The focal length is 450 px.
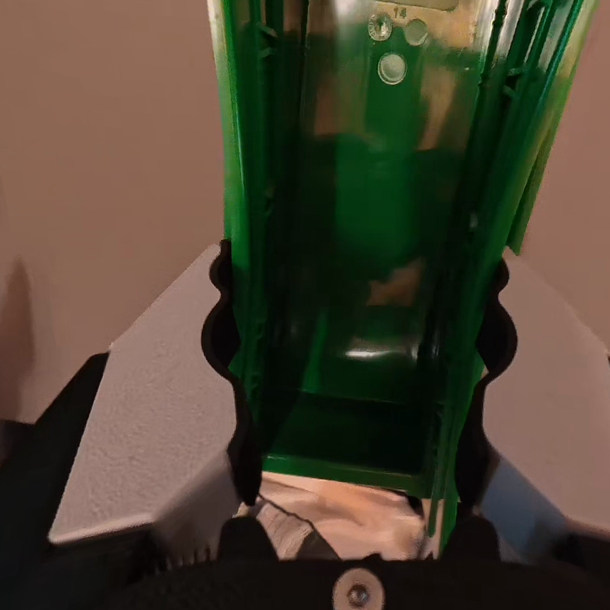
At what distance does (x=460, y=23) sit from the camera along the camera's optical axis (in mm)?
161

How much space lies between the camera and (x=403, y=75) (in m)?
0.171

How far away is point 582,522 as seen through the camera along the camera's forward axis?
58mm

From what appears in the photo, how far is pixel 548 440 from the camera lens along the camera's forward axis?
6.9cm

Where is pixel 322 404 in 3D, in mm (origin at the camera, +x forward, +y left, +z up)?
(226, -10, -48)

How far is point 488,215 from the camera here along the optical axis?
0.128 metres

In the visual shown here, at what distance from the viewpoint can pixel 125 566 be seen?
2.39 inches

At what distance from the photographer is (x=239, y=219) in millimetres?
134

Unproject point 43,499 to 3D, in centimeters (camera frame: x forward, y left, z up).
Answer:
(6.9, 3.6, -2.7)

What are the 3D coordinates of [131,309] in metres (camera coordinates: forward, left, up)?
(0.381, 0.136, -0.001)

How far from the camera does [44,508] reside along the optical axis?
68mm

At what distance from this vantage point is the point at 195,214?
12.75 inches
